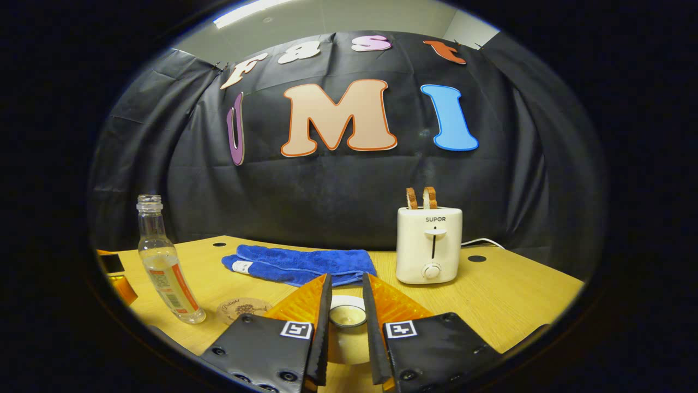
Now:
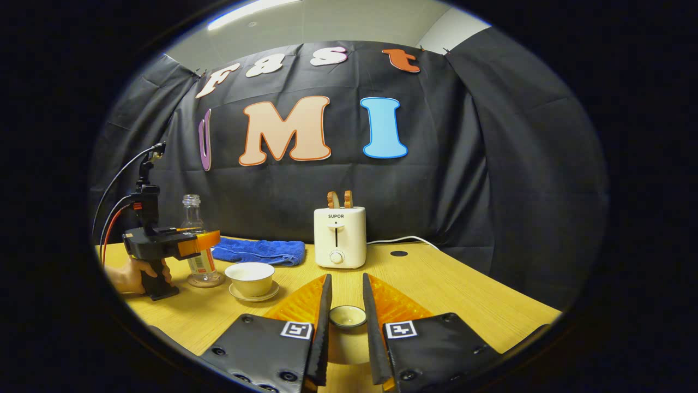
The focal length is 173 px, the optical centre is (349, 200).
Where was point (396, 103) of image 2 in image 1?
[457, 93]
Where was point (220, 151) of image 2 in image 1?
[255, 142]
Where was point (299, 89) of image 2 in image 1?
[348, 73]
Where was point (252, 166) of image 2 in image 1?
[299, 158]
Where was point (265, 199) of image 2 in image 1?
[316, 198]
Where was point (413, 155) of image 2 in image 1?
[483, 148]
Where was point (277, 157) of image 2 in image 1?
[331, 146]
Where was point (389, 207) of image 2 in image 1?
[464, 206]
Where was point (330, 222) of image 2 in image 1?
[428, 228]
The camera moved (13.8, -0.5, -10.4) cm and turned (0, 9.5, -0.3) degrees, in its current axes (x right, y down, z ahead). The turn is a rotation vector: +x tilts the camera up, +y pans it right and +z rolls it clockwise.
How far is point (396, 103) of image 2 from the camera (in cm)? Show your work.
Match in image 1: (457, 93)
Lens distortion: too large to triangulate
Depth by eye ≈ 61.4 cm
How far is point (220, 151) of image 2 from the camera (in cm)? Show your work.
Match in image 1: (255, 142)
Lens distortion: too large to triangulate
Depth by eye ≈ 59.8 cm
